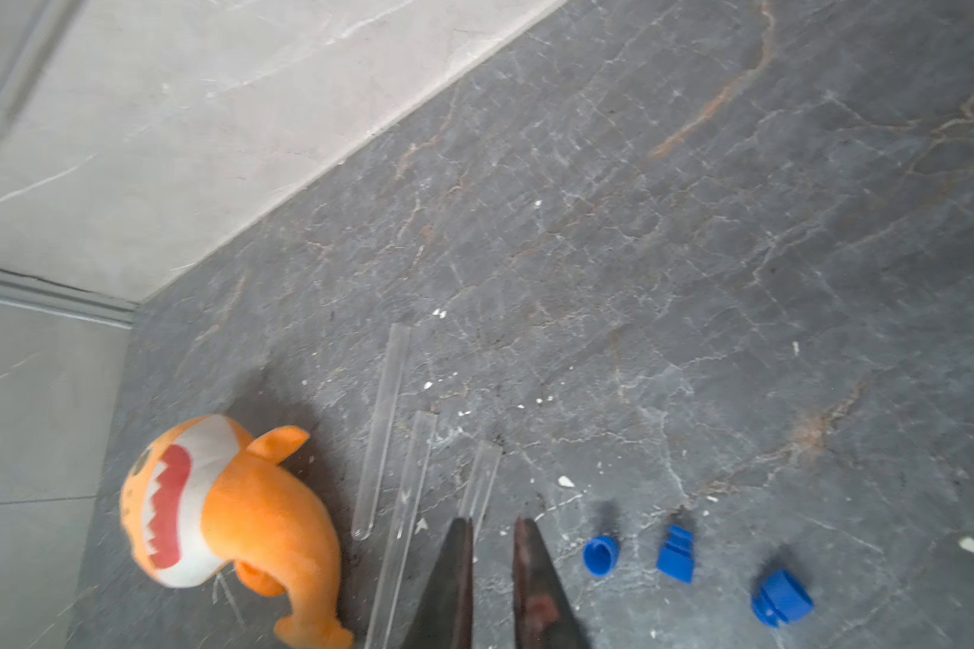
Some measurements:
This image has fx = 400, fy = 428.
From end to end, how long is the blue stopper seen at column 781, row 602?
0.9 inches
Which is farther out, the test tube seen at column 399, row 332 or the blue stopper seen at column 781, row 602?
the test tube
